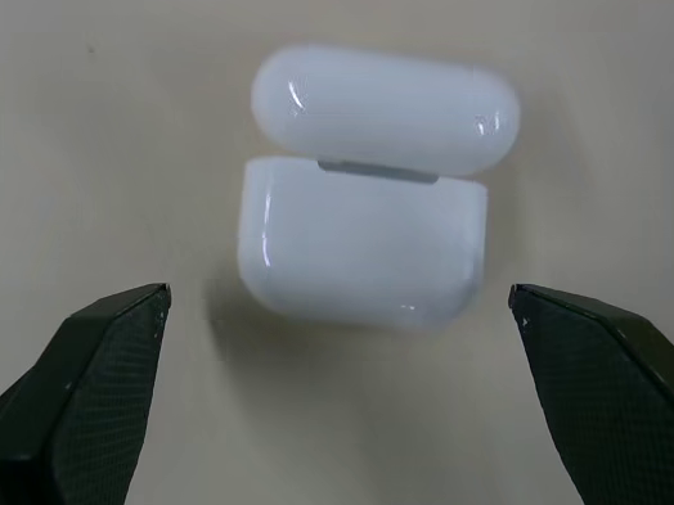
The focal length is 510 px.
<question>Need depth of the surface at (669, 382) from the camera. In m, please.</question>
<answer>Around 0.065 meters.</answer>
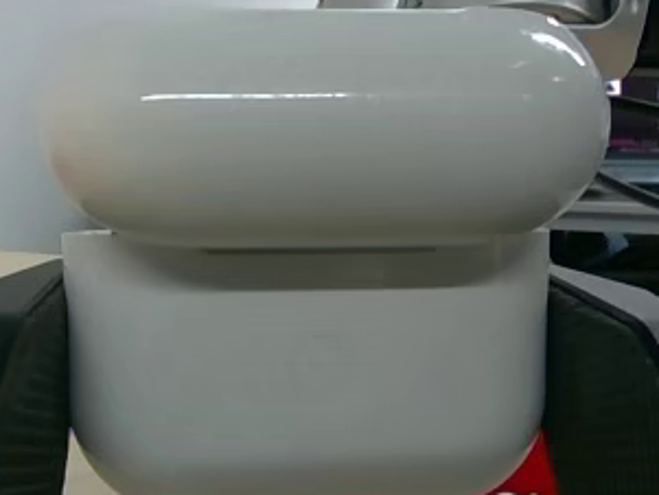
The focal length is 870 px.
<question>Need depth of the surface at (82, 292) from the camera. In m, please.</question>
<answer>Around 0.087 meters.</answer>
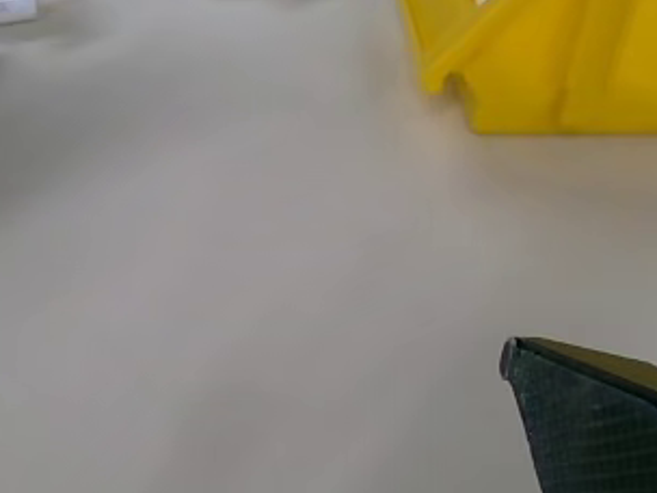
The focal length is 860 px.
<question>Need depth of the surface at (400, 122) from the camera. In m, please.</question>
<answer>Around 0.342 meters.</answer>
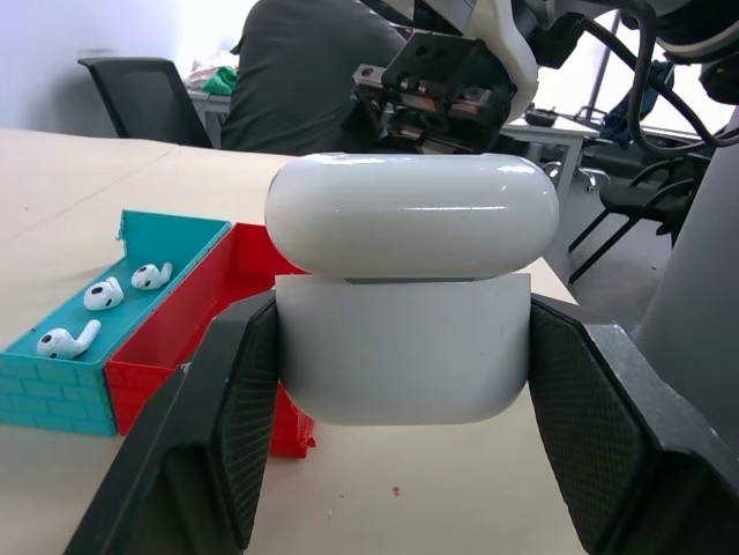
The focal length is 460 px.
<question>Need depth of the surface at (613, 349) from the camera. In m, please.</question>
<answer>Around 0.069 meters.</answer>
